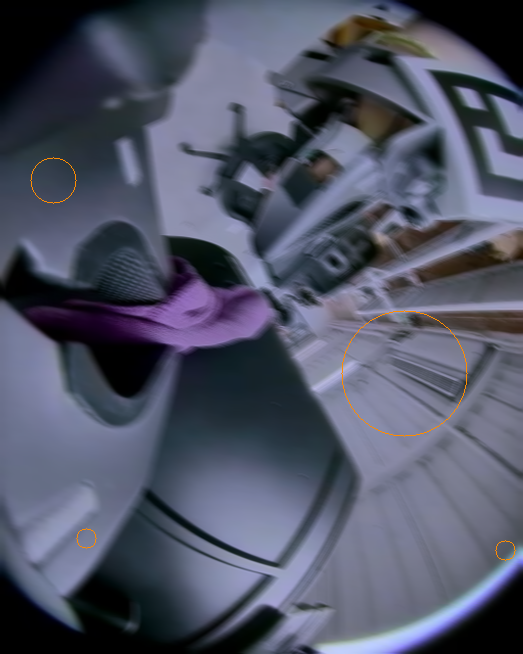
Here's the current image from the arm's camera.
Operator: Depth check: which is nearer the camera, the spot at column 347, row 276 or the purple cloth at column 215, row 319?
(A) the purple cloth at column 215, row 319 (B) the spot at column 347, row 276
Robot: (A)
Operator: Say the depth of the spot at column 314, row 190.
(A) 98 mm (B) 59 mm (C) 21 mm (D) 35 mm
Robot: (B)
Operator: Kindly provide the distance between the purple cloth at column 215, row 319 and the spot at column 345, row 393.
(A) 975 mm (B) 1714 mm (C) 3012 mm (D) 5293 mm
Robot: (C)
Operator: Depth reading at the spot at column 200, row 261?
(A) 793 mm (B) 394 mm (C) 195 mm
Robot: (C)
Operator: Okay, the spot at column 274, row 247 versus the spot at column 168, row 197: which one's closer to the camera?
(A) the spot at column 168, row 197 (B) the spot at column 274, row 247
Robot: (B)
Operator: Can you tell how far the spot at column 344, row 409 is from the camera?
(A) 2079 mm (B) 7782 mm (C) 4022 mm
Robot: (A)
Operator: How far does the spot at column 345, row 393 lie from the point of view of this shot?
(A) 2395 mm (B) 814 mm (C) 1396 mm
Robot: (A)
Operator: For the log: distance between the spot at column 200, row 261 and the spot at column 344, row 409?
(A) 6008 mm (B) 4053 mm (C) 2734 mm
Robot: (C)
